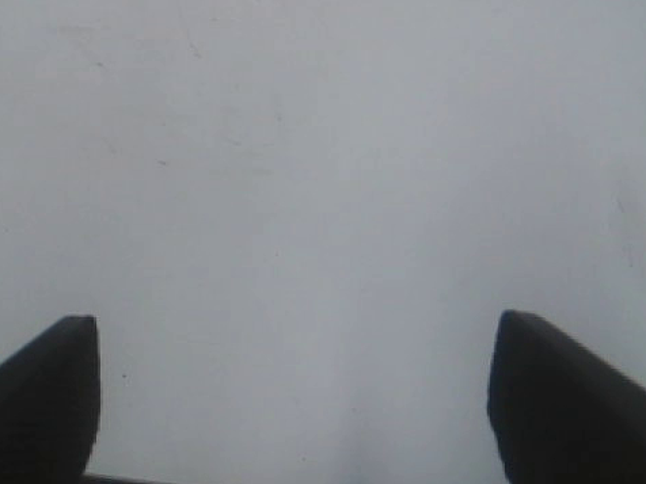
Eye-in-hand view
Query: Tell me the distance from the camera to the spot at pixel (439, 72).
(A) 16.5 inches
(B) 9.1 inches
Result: A
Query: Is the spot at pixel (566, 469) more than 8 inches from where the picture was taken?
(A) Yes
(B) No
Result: B
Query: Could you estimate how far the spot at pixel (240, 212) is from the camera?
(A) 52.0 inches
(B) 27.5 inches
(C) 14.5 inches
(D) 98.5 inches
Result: C
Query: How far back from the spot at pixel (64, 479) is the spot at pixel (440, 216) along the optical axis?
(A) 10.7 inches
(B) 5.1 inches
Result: A
